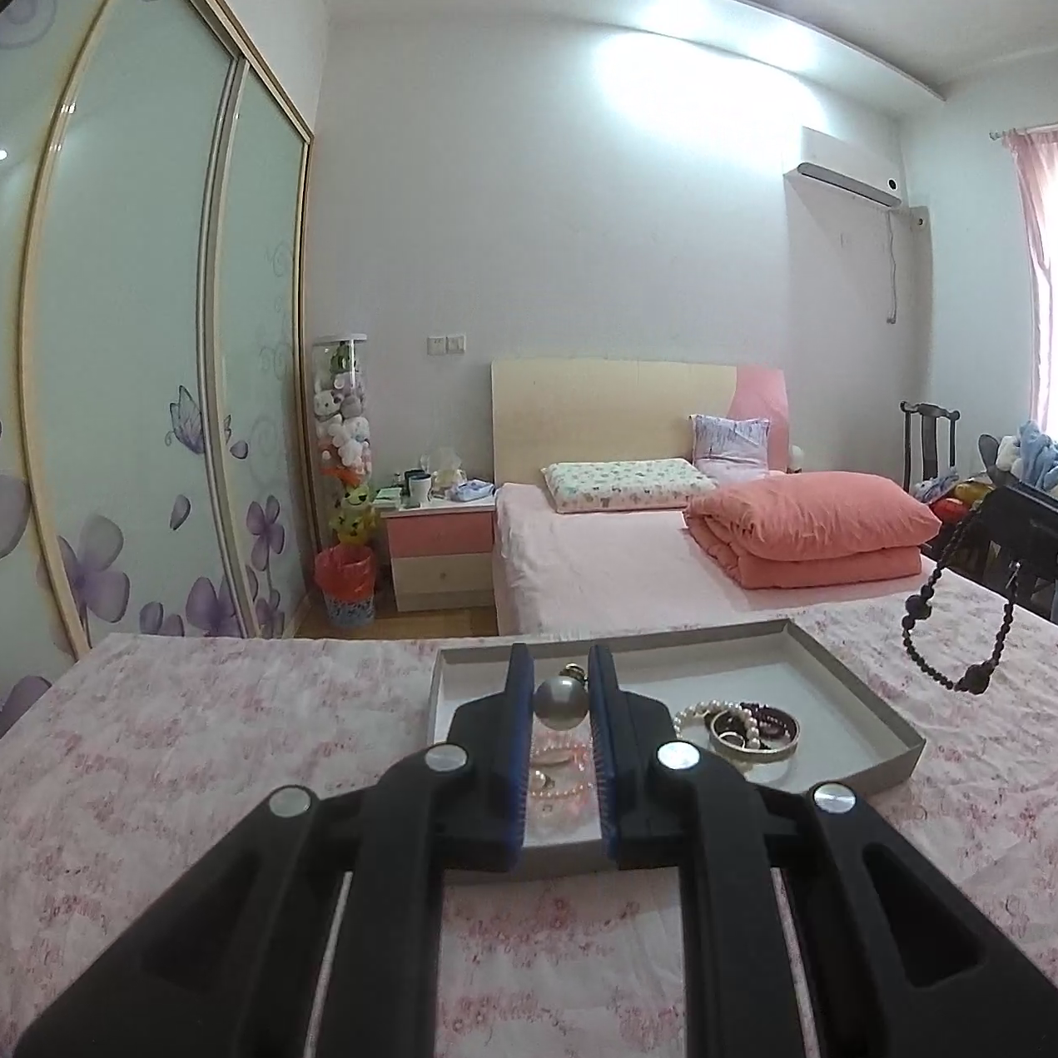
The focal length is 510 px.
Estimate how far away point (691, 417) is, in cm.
230.6
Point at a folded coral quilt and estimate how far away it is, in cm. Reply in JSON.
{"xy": [814, 525], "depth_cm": 124.3}
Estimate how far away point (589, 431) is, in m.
2.277
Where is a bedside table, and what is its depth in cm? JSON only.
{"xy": [440, 548], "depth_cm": 203.1}
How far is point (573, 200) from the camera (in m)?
2.013
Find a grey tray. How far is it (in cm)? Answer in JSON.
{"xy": [888, 726], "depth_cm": 30.2}
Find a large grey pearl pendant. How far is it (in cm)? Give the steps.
Pixel: (558, 698)
Edge pixels: (558, 674), (563, 730)
Size in pixels = sqrt((563 - 558)^2 + (730 - 674)^2) = 56 px
Real size: about 1.4 cm
Depth = focal length * real size / size in pixels = 510 * 1.4 / 56 = 12.8 cm
